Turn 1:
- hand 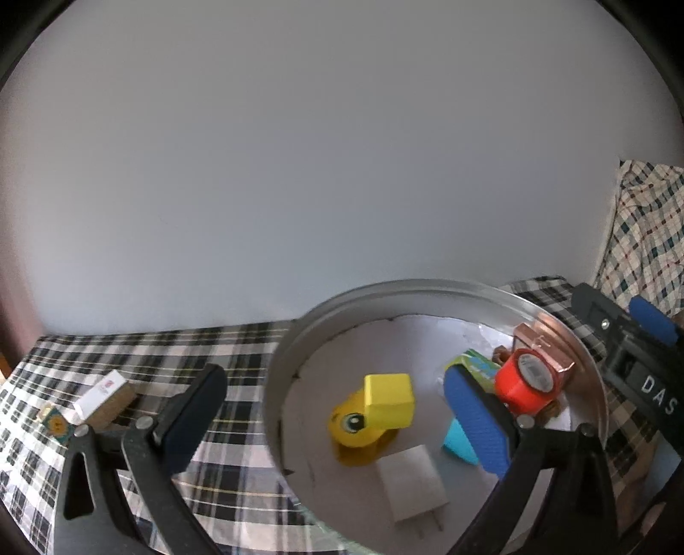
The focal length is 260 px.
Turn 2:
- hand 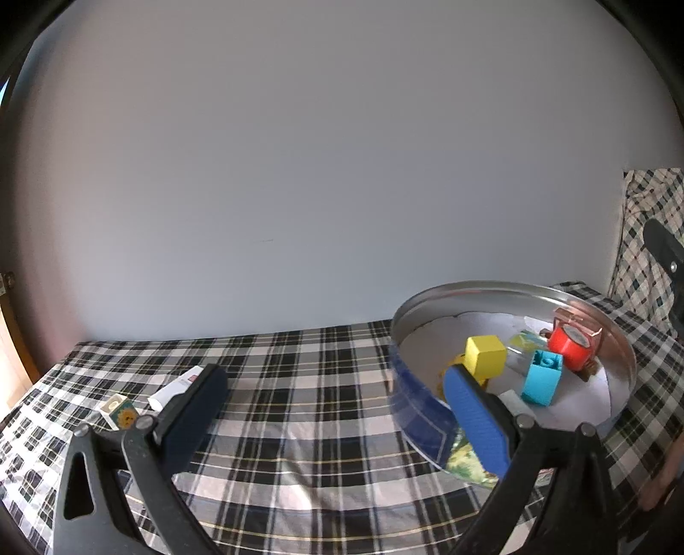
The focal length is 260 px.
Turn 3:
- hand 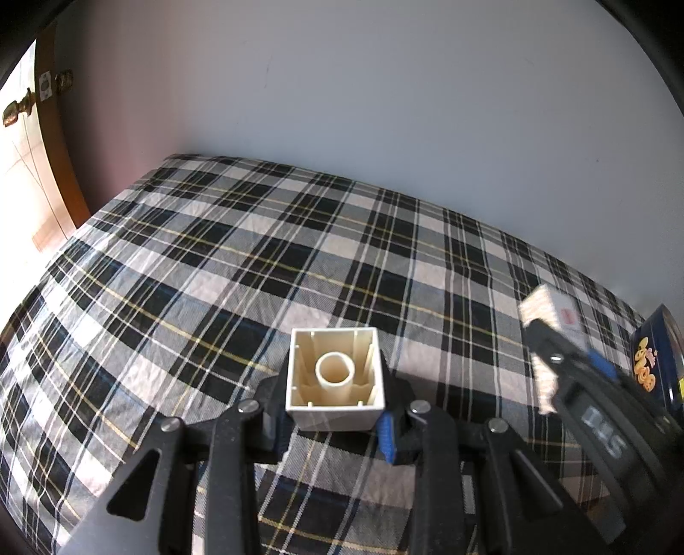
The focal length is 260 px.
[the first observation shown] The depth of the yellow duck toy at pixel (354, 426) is 15.5 centimeters.
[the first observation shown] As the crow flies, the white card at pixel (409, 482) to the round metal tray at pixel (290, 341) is 14.1 centimeters.
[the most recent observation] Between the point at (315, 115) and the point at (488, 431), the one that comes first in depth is the point at (488, 431).
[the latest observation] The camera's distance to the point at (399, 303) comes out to 16.1 centimeters.
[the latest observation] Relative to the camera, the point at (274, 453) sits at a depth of 6.5 centimeters.
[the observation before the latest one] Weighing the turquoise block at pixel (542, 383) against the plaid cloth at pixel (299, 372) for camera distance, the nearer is the turquoise block.
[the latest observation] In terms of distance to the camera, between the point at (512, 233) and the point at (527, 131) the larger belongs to the point at (512, 233).
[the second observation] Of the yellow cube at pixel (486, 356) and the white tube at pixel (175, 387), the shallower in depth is the yellow cube.
